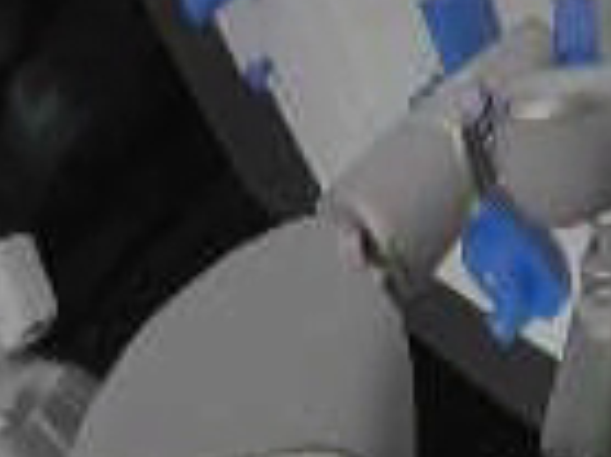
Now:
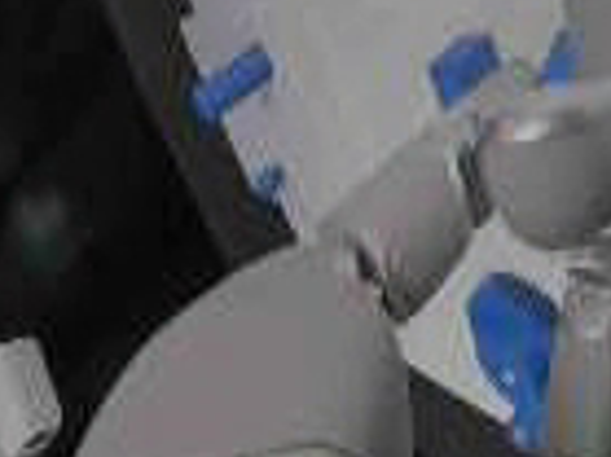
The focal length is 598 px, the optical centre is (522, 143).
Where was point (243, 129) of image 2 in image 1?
[234, 25]
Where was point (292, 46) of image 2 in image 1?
out of view
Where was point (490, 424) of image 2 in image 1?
[478, 313]
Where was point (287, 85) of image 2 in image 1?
out of view
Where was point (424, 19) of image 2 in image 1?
out of view
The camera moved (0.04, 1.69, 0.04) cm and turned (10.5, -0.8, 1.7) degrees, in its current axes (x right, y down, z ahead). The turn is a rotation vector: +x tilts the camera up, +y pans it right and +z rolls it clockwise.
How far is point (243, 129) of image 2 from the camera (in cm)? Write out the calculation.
In image 1: (234, 25)
Lens distortion: too large to triangulate
Depth by eye ≈ 33.6 cm
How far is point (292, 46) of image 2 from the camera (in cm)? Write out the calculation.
In image 1: out of view, so can't triangulate
Depth by eye ≈ 25.2 cm
